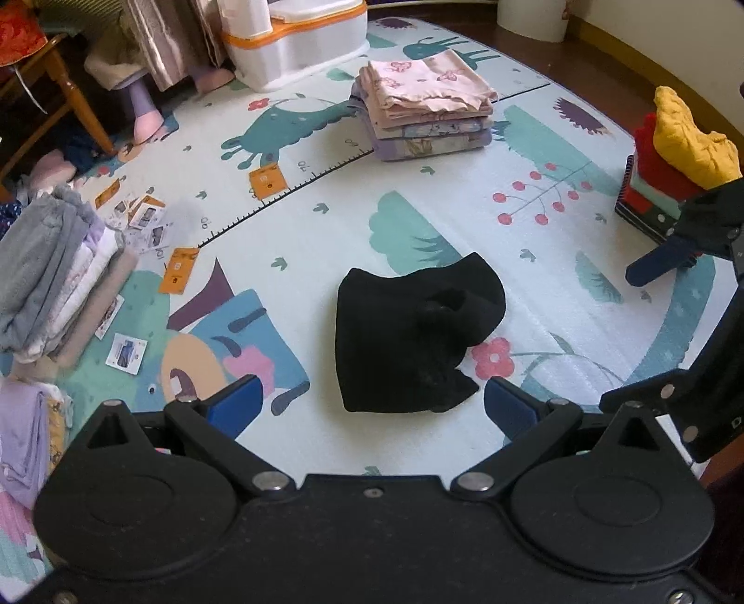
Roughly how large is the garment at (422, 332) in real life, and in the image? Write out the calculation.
Physical size ≈ 18.1 cm
Edges: (335, 335), (491, 331)
Size in the image = √((491 − 335)² + (335 − 331)²) = 156 px
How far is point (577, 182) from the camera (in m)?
0.546
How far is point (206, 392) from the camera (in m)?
0.413
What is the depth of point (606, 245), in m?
0.480
